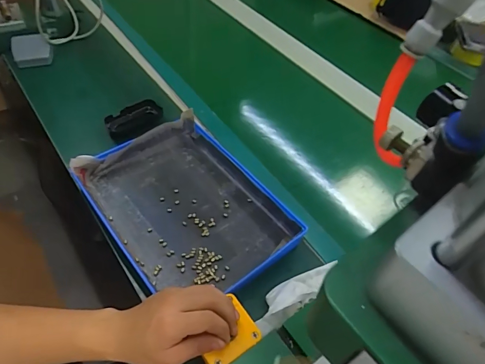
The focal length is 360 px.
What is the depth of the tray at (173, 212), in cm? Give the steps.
Endpoints: (136, 137), (240, 287)
True span ≈ 29.0 cm
Span in the image = sqrt((240 - 136)^2 + (287 - 137)^2) = 183 px
Depth = focal length * true span / span in the image = 360 * 29.0 / 183 = 57.0 cm
